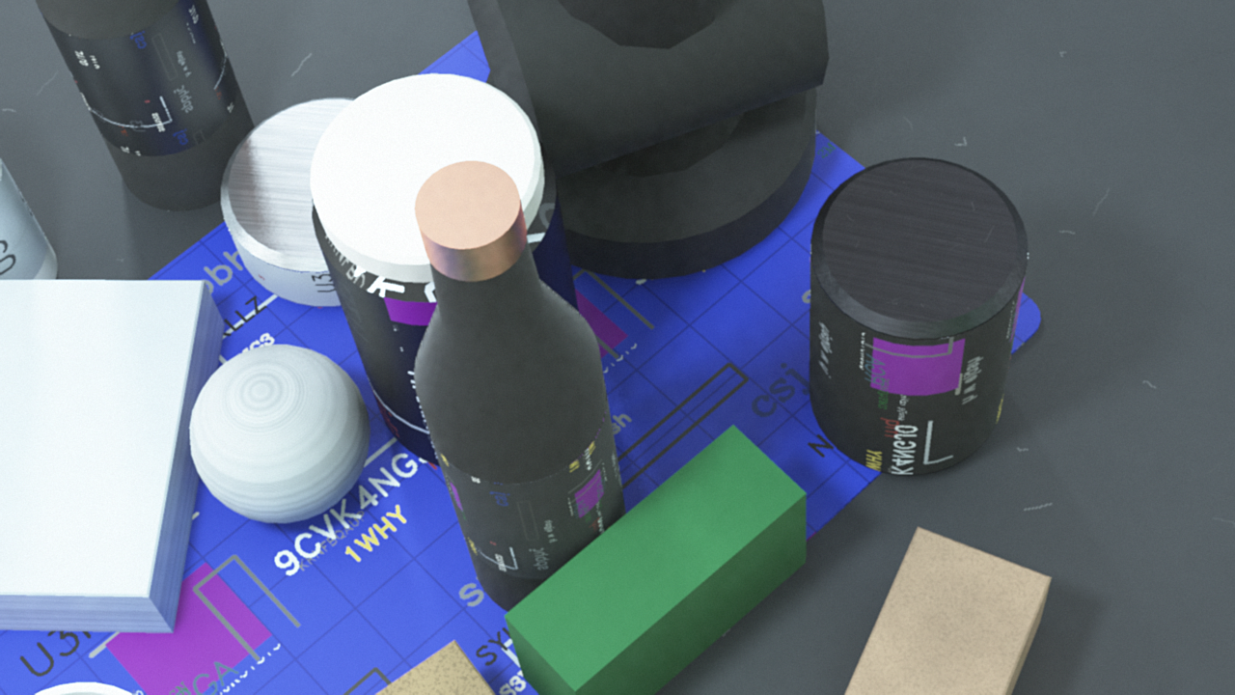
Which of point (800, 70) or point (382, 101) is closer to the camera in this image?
point (382, 101)

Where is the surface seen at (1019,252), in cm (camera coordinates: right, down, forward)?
(13.6, -3.2, 70.2)

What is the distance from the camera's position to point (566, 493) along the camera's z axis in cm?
68.2

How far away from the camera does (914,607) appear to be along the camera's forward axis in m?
0.715

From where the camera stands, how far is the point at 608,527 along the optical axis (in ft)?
2.385

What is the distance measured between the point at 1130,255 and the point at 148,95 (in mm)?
393

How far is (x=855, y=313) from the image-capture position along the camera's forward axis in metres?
0.697

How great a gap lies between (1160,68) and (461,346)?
0.390 meters

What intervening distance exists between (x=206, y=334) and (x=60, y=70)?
17.7 cm

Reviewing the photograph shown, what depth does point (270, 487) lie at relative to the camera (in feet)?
2.452

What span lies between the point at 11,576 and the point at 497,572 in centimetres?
17.8

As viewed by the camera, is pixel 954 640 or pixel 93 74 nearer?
pixel 954 640

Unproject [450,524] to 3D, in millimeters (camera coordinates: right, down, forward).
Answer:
(-64, 67, 788)

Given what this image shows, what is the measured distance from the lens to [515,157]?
27.03 inches

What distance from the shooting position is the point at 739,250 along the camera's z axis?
83.1cm

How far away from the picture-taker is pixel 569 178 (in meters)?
0.822

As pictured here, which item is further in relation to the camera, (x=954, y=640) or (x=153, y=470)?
(x=153, y=470)
